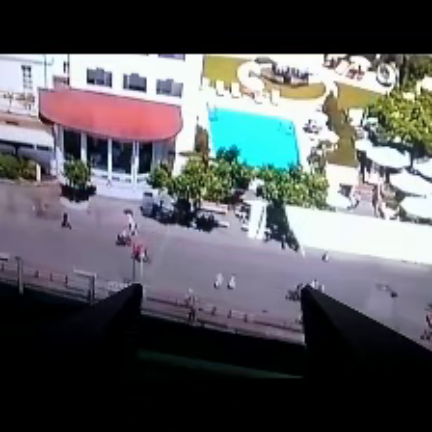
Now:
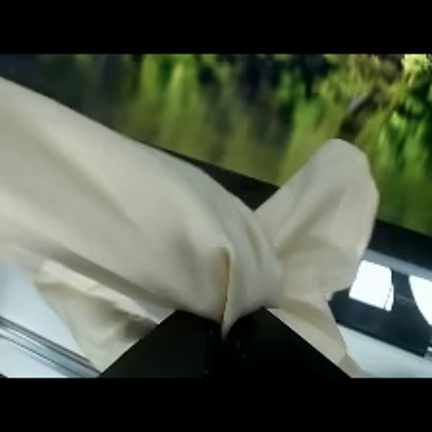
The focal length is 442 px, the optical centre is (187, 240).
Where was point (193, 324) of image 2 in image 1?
on the gripper
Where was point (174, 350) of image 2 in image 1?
on the gripper
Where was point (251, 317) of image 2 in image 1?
on the gripper
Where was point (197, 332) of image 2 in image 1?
on the gripper
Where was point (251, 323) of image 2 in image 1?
on the gripper
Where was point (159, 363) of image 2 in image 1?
on the gripper
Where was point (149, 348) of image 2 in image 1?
on the gripper
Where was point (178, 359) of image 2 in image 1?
on the gripper
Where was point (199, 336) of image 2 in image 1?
on the gripper
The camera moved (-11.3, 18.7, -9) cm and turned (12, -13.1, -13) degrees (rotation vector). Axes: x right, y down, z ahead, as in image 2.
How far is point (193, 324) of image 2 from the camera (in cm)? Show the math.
In image 1: it moves with the camera, so can't triangulate
Depth by eye ≈ 13.4 cm
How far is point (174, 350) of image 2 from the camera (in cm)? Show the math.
In image 1: it moves with the camera, so can't triangulate
Depth by eye ≈ 11.6 cm
